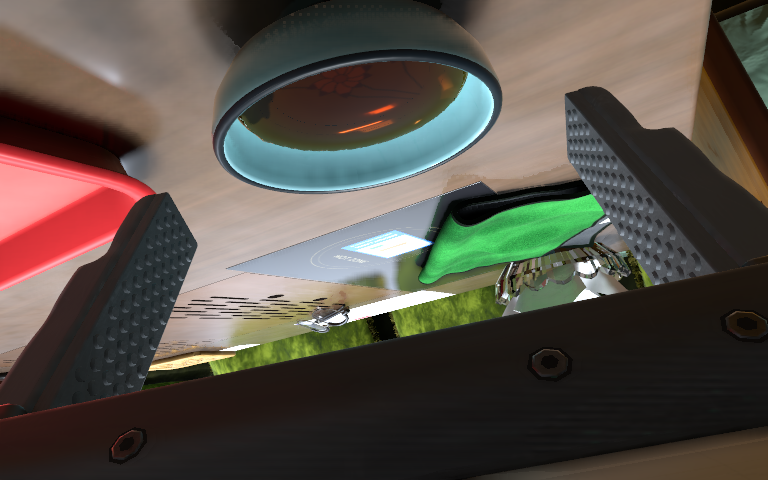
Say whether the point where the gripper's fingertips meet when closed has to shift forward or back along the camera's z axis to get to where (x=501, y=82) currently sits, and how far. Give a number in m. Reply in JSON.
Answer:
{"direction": "forward", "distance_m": 0.055}

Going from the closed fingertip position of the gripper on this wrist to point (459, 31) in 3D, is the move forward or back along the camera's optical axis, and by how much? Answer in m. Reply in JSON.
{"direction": "back", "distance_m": 0.021}

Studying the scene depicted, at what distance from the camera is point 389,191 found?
302mm

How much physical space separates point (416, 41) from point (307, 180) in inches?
3.10

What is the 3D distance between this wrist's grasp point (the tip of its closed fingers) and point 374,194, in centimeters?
15.1

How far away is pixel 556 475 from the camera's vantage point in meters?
0.05

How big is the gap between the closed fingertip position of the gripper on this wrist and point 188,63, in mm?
63

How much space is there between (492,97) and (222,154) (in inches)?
2.95

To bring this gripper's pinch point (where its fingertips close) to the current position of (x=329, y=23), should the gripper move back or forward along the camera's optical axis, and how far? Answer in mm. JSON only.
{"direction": "back", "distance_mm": 32}

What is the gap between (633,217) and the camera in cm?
10.8

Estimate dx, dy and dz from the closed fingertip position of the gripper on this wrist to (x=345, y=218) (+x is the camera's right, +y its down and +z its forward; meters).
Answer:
(-0.019, 0.005, 0.184)

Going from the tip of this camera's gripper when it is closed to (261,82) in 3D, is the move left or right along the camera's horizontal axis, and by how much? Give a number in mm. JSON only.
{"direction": "left", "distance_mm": 23}

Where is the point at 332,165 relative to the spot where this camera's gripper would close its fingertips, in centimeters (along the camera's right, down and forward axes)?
(-1.4, -0.8, 4.0)

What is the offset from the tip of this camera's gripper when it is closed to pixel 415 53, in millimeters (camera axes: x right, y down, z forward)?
(12, -23, -33)

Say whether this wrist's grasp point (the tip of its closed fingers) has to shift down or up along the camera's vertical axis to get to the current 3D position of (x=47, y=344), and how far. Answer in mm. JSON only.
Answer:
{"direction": "down", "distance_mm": 39}

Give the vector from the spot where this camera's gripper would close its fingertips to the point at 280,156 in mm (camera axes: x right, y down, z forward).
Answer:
(-30, -10, 29)

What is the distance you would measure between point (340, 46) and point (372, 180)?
79 mm

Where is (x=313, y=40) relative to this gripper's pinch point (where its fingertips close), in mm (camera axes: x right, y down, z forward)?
(-11, -25, -33)

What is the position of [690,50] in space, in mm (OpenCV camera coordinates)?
(120, -74, 211)

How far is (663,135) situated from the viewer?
111 millimetres
